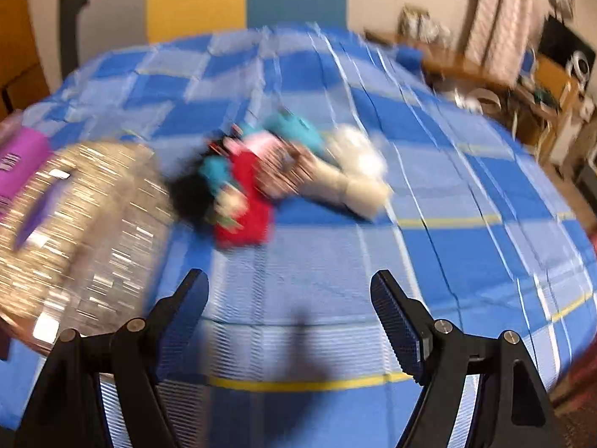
Looking at the brown scrunchie at x=287, y=166, how wide is it? Use a full sentence.
Side to side, the width of the brown scrunchie at x=287, y=166 is about 1.7 inches.

